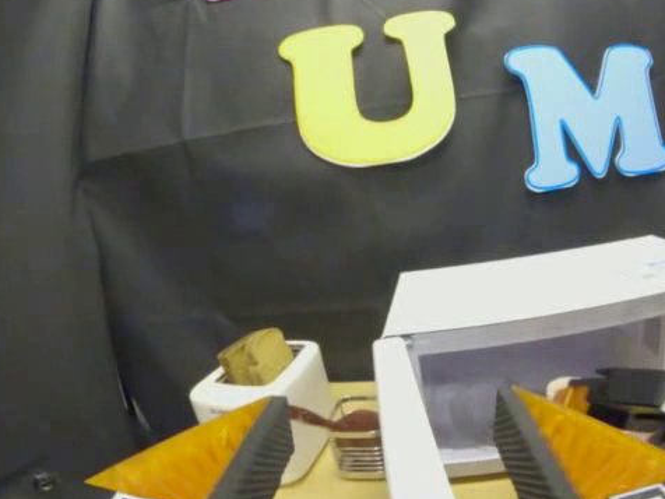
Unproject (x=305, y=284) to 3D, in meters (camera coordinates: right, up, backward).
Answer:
(-0.051, -0.074, -0.828)

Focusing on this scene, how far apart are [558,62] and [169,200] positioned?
84.5 centimetres

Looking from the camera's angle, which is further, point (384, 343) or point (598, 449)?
point (384, 343)

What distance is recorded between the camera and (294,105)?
2.641 ft

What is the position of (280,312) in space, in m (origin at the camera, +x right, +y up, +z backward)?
(-0.101, -0.137, -0.844)

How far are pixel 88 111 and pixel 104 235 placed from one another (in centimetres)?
30.7

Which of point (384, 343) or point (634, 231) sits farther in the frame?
point (634, 231)

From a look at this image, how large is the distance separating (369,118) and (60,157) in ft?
2.080

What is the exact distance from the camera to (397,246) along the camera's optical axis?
801 mm

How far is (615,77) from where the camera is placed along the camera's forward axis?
0.729 metres

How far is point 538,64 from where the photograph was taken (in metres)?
0.749

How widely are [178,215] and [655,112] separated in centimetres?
102.5

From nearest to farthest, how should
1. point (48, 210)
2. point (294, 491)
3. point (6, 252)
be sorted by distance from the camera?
1. point (294, 491)
2. point (6, 252)
3. point (48, 210)

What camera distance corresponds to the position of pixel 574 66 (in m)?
0.747

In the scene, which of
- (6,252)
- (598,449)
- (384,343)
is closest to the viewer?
(598,449)

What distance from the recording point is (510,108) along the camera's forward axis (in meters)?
0.764

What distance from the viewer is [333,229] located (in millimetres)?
809

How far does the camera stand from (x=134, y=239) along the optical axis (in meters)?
0.857

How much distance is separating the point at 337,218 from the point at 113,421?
0.714 metres

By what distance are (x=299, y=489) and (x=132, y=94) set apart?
2.925 feet

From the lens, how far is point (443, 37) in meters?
0.765

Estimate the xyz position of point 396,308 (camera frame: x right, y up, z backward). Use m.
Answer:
(0.077, -0.084, -0.545)
